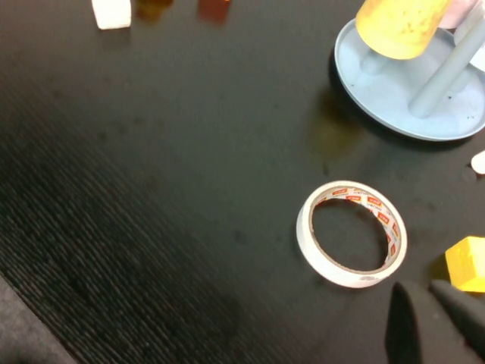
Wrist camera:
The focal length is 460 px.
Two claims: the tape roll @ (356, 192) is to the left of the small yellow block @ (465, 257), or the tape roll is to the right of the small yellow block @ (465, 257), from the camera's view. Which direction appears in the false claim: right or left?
Right.
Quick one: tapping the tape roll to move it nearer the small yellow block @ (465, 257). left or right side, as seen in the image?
Left.
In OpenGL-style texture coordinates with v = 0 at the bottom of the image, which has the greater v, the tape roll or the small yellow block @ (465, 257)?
The tape roll.
